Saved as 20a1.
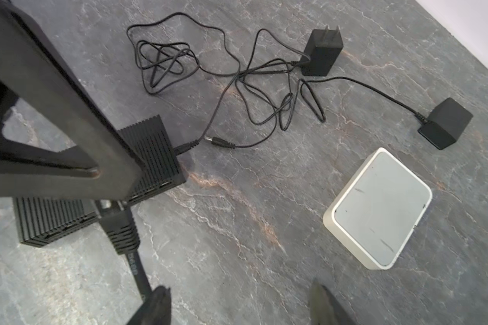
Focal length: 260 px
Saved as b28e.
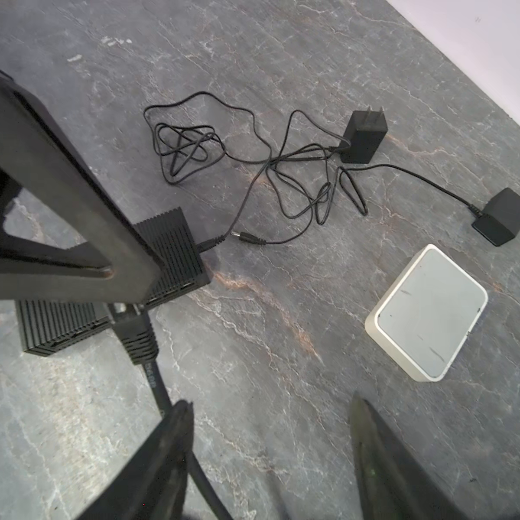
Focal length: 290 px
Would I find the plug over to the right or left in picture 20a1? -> right
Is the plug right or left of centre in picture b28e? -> right
